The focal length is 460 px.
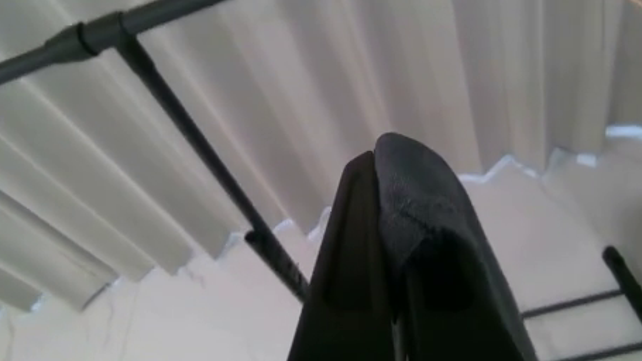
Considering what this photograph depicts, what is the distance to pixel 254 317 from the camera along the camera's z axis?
1503 mm

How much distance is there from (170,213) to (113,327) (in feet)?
1.671

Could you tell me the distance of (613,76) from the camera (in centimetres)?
123.0

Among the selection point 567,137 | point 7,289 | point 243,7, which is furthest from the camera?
point 7,289

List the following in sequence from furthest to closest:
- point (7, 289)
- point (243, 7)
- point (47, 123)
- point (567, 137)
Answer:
point (7, 289) → point (567, 137) → point (47, 123) → point (243, 7)

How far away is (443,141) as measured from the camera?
1.464 m

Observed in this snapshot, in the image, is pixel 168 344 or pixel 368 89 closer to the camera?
pixel 368 89

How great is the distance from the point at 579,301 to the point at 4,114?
157.1 centimetres

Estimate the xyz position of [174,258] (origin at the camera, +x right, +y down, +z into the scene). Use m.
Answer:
(-0.534, 0.288, 1.705)

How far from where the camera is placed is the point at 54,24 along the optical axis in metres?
1.057

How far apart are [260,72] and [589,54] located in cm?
87.8

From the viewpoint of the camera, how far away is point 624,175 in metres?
1.375

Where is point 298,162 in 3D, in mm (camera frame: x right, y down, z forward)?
(-69, -55, 1482)

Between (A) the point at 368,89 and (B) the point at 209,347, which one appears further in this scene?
(B) the point at 209,347

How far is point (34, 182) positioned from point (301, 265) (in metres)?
0.845

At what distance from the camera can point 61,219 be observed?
149.1cm

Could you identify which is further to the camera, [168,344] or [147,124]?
[168,344]

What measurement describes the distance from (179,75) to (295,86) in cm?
29.9

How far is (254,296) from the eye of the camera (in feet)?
5.093

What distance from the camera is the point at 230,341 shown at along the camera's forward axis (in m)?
1.478

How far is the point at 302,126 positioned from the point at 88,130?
582 mm

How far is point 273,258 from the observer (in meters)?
0.779

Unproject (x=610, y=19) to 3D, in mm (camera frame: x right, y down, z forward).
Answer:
(717, -400, 1098)
